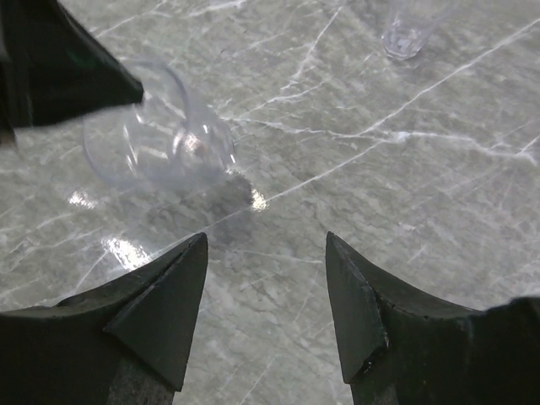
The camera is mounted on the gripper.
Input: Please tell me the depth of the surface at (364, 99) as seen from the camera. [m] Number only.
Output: 0.386
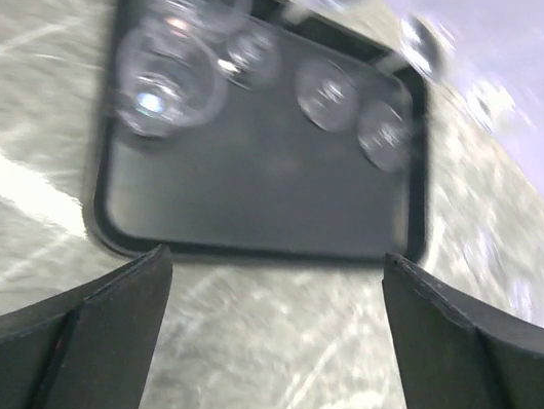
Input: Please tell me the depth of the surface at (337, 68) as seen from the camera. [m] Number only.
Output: 0.419
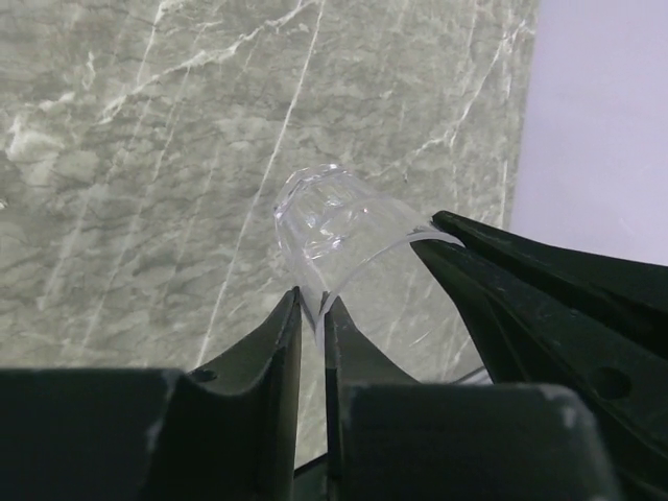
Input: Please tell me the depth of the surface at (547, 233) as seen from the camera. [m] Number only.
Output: 0.592
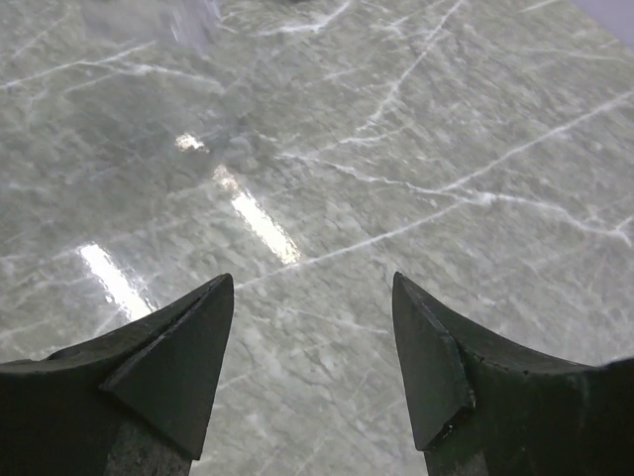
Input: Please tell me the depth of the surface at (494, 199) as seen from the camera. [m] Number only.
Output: 0.390
